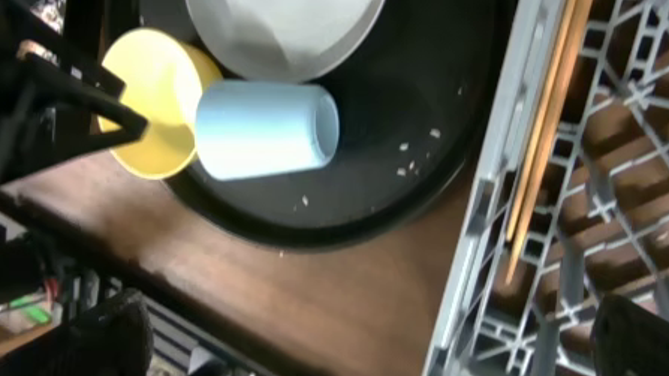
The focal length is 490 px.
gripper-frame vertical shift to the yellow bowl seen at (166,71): down by 5.4 cm
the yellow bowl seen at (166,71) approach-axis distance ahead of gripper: 34.9 cm
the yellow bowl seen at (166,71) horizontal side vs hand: left
